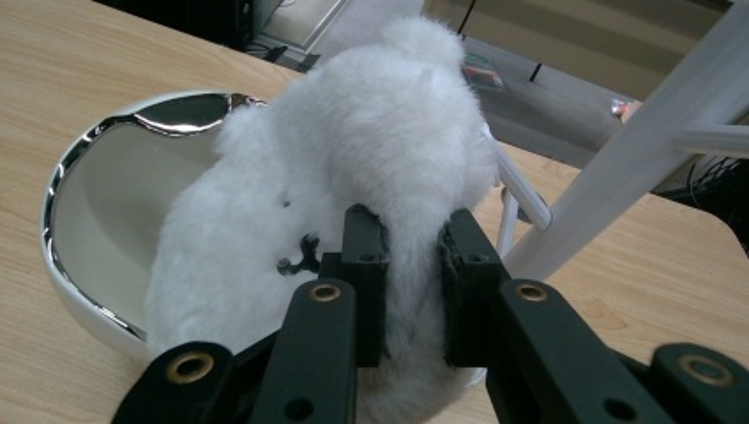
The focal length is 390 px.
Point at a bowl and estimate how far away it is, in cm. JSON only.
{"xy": [96, 219], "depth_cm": 19.2}
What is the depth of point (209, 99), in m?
0.17
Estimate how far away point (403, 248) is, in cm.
8.8
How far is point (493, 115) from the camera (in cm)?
169.9
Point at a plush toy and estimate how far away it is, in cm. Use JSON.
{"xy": [354, 177], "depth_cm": 10.1}
